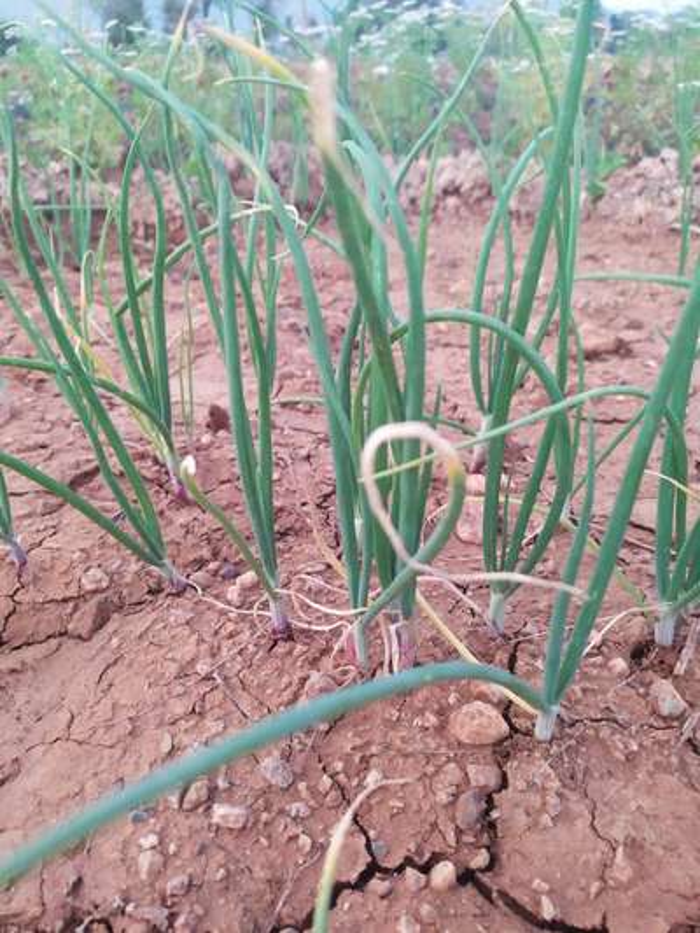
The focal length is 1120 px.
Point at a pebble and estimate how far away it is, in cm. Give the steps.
Pixel: (478, 725)
Edges: (450, 720), (510, 730)
Apparent span = √((510 − 450)² + (730 − 720)²) = 61 px
Physical span ≈ 2.9 cm
Distance = focal length × physical span / apparent span = 1120 × 2.9 / 61 = 53.2 cm
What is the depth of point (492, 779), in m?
0.52
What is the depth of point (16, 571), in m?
0.65
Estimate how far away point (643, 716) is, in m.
0.55
